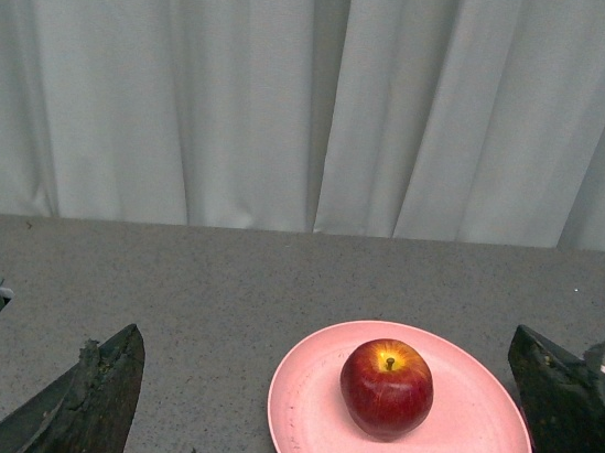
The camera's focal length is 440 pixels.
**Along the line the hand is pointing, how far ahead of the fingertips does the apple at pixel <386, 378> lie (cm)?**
Approximately 18.2cm.

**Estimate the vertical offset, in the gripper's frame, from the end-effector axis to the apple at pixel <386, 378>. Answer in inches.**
The gripper should go 7.7in down.

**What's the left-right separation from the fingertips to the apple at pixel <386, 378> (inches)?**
I'd say 3.0in right.

